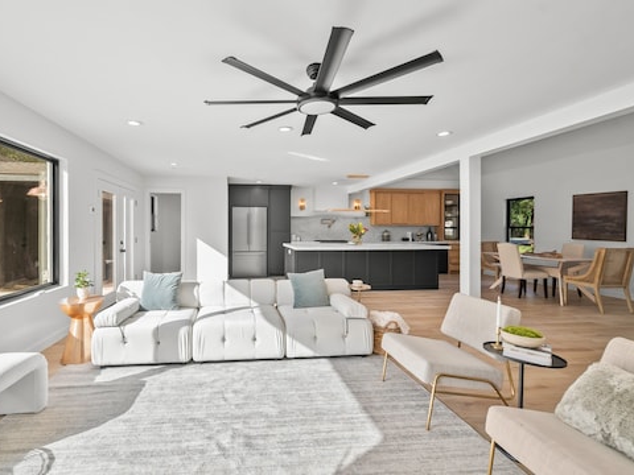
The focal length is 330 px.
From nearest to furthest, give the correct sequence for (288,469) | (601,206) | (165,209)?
(288,469) < (601,206) < (165,209)

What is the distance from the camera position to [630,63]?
2823mm

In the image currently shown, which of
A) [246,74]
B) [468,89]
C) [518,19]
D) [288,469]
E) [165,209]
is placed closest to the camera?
[288,469]

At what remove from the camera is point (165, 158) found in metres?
5.39

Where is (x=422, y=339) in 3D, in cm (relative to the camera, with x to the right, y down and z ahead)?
(81, 82, 274)

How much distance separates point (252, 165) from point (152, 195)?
3.46 m

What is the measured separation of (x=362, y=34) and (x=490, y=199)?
8440 millimetres

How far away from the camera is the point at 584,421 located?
161 centimetres

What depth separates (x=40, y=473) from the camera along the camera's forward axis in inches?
61.0

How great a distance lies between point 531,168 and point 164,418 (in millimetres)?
8977

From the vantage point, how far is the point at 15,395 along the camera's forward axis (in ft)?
6.67

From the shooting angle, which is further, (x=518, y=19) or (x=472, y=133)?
(x=472, y=133)

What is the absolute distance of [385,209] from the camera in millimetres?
9361

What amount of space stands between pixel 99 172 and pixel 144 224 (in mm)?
2641

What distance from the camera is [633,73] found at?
3.00 metres

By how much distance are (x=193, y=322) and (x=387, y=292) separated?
15.2ft

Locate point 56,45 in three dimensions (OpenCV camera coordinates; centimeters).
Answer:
(-174, -128, 197)

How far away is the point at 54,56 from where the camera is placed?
210cm

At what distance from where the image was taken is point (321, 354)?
321 cm

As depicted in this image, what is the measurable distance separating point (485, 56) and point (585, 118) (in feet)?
5.91

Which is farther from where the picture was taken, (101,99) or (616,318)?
(616,318)

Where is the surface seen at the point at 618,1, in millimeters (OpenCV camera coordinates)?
(1629, -1295, 2026)
